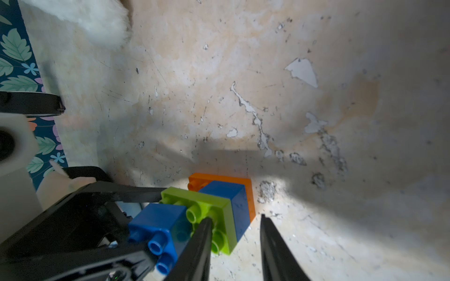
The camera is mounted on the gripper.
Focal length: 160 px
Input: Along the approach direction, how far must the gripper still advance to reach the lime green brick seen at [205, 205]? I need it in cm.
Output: 0.7 cm
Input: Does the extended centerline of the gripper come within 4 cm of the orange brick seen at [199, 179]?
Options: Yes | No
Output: Yes
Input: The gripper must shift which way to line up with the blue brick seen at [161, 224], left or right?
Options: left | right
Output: left
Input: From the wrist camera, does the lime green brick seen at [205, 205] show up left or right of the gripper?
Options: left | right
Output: left
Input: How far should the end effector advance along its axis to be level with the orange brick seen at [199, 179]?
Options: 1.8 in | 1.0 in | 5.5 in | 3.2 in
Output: 1.8 in
